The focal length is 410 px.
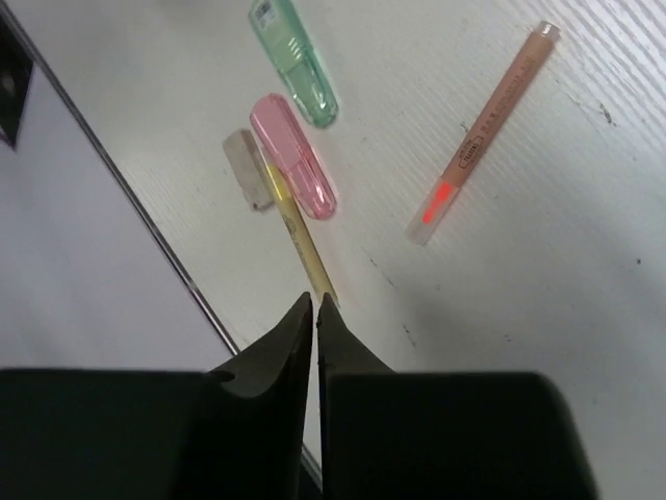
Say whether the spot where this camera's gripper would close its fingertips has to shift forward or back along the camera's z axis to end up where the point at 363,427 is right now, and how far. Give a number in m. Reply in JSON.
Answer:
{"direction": "back", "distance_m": 0.118}

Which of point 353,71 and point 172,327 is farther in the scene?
point 172,327

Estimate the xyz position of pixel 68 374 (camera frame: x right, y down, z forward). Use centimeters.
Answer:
(-2.2, 1.0, 3.4)

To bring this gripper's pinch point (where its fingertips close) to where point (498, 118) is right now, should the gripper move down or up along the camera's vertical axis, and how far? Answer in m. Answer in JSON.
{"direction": "up", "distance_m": 0.083}

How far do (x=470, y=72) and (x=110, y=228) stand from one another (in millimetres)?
358

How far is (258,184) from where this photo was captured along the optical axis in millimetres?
278

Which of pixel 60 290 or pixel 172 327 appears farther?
pixel 60 290

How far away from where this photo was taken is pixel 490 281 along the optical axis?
222mm

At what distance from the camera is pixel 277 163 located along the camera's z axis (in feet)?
0.873

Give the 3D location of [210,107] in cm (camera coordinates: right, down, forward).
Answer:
(-9.0, -10.9, 29.8)

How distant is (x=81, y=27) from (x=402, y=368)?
393 mm

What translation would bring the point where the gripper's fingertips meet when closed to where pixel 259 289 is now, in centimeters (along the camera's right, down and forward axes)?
(-5.1, 0.9, 16.7)

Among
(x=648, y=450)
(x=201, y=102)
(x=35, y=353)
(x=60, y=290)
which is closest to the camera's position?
(x=648, y=450)

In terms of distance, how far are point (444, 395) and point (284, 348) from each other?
0.066 m

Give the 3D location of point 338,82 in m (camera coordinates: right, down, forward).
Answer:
(0.003, -0.103, 0.241)

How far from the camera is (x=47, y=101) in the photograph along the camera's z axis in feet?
1.339

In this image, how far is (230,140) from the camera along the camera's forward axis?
0.928 ft

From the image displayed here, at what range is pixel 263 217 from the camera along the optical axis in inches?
11.66

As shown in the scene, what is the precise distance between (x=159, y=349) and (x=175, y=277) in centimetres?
9.0

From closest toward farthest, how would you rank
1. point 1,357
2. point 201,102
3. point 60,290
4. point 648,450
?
1. point 648,450
2. point 201,102
3. point 60,290
4. point 1,357

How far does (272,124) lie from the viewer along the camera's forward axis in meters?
0.260

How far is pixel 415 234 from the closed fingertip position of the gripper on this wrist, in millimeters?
106

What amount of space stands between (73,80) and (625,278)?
463 mm

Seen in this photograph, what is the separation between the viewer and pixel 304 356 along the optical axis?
93 mm

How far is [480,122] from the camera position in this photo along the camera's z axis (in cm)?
19.9

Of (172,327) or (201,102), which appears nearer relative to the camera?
(201,102)
